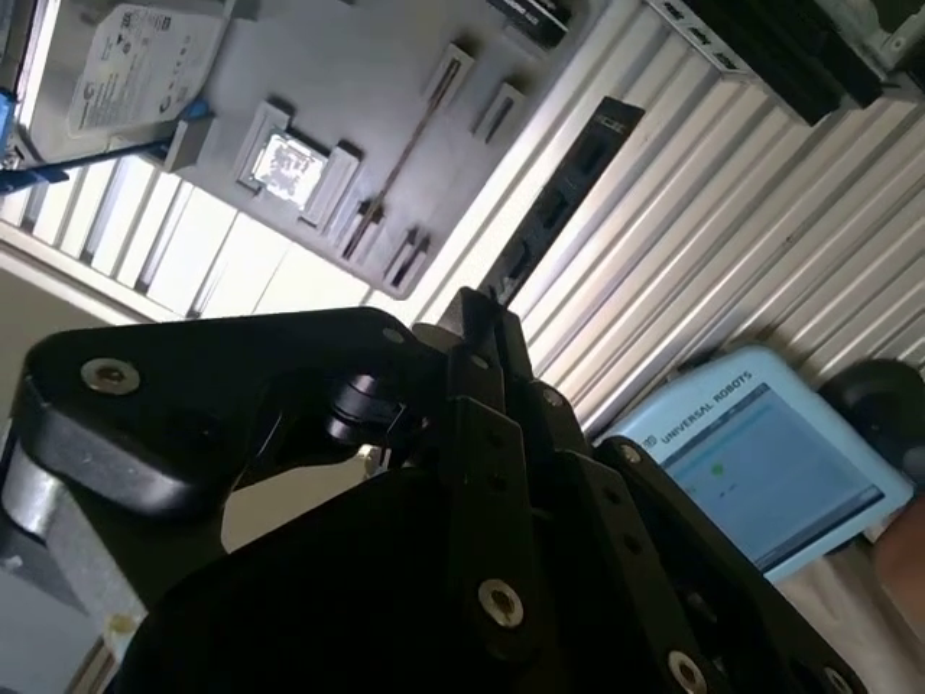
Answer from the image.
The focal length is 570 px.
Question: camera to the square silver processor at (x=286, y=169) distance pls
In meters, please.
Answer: Maybe 0.347 meters.

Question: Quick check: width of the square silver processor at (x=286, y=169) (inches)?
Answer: Just about 1.5 inches.

